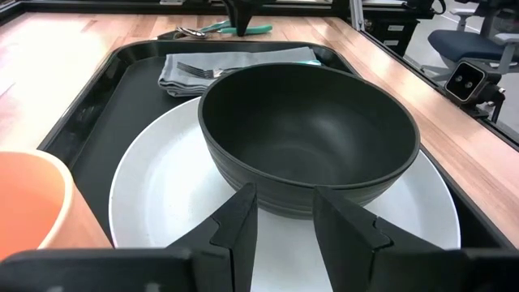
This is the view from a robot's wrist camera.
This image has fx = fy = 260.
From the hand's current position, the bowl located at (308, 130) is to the right.
